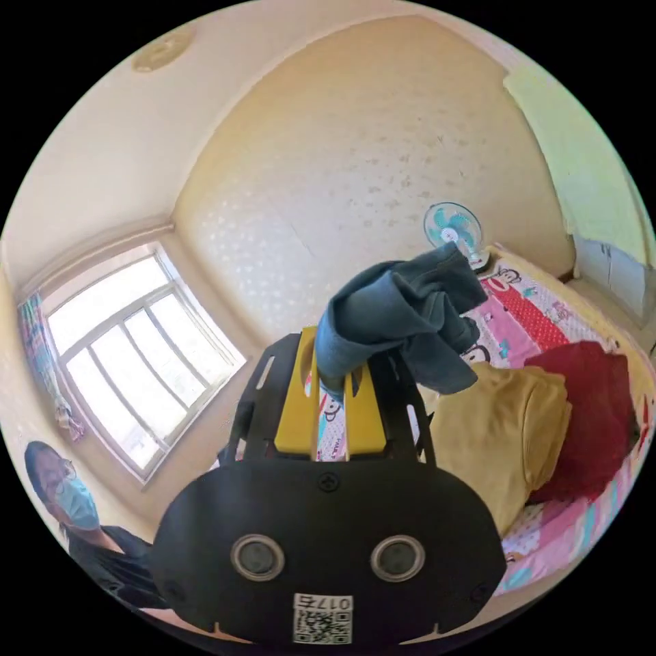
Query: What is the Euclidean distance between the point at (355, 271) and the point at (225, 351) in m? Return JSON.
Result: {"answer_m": 1.90}
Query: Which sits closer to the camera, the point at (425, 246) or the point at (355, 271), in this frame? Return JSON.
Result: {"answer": "point at (425, 246)"}
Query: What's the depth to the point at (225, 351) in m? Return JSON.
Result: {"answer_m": 2.31}
